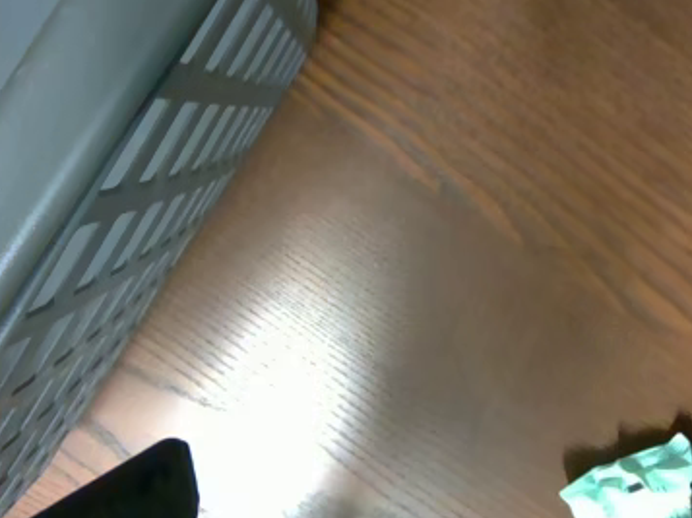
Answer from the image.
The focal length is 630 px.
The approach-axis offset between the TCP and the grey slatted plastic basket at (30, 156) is 3.5 cm.
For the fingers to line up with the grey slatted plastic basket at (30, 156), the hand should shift 7.1 cm to the left.
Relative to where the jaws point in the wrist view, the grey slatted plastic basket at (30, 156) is 3.9 cm up.
